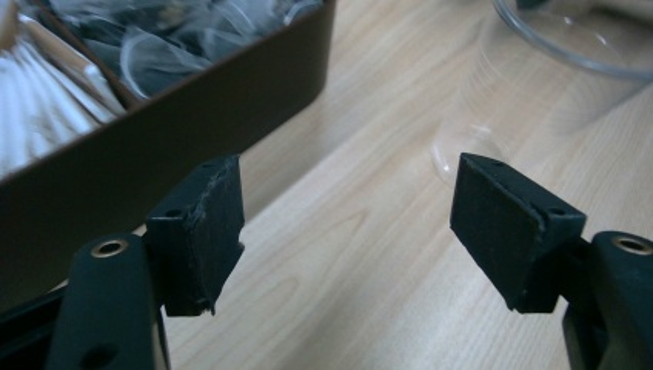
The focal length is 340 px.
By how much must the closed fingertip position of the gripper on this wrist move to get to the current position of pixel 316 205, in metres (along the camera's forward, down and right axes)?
(0.065, 0.015, -0.010)

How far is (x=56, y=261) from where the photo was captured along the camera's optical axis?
0.130 m

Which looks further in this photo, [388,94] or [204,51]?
[388,94]

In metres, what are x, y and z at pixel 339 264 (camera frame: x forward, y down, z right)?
(0.158, 0.037, 0.006)

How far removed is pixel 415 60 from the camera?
0.241 meters

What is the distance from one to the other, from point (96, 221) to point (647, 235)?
274mm

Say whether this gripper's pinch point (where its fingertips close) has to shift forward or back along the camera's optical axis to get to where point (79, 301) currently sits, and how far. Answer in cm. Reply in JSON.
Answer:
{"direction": "back", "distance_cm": 5.3}

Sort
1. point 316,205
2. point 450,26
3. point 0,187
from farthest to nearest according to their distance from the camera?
point 450,26, point 316,205, point 0,187

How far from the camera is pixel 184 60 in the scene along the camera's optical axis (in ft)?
0.458

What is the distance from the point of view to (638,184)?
20.1cm

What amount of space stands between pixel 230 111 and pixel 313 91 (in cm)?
6.4

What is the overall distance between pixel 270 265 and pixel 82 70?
11.4cm

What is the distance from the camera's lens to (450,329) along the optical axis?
0.485ft

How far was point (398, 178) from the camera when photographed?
18.7 cm

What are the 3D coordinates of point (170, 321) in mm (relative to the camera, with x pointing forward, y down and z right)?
(139, 57, -65)

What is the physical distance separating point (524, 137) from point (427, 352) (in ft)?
0.330

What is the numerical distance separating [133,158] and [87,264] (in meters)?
0.071

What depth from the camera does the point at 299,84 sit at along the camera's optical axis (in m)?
0.180

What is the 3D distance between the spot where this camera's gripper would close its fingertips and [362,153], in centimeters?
8.8

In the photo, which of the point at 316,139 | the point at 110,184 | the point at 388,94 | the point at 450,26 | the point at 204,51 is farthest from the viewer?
the point at 450,26

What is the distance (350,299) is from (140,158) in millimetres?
105

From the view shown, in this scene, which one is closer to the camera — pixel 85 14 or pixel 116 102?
pixel 116 102

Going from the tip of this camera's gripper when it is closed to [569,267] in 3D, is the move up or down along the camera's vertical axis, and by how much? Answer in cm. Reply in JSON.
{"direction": "down", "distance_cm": 2.2}

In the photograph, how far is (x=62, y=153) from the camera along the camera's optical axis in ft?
0.334

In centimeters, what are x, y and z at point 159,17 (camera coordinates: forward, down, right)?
(15.6, -7.9, -7.9)

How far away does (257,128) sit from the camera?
0.178 meters

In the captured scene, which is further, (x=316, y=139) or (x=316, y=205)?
(x=316, y=139)
